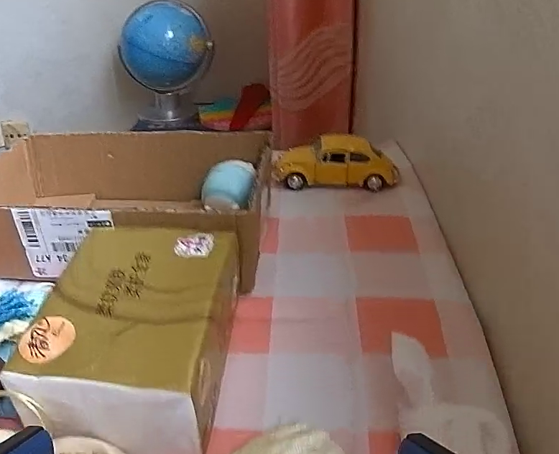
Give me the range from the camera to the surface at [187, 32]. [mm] 1109 millimeters.
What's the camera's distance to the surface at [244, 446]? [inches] 9.8 inches.
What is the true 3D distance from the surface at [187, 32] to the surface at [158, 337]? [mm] 1003 millimeters.
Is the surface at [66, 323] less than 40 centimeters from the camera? Yes.
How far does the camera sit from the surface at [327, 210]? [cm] 46.9 centimeters.
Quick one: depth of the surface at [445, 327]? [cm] 33.4 centimeters.
